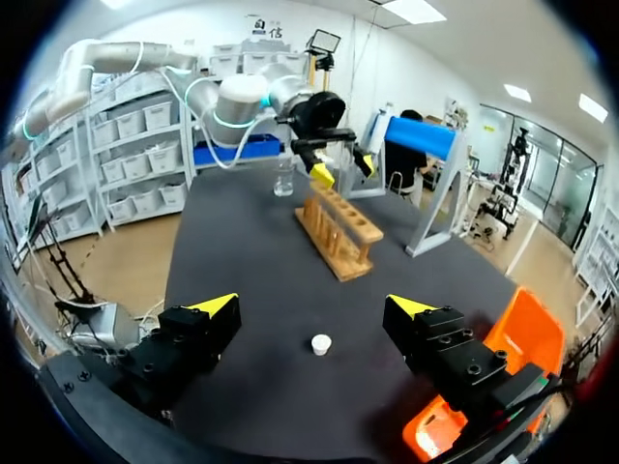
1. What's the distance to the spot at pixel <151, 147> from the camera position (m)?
Estimated at 1.430 meters.
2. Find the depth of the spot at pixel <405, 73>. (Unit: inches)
That's 95.7 inches.
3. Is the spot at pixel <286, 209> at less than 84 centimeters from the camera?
Yes.
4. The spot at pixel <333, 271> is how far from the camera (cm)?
35.5 centimeters.
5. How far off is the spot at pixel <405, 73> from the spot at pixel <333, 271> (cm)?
Approximately 364.5 centimeters.
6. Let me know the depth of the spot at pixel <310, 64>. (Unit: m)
The camera is 1.478 meters from the spot at pixel <310, 64>.
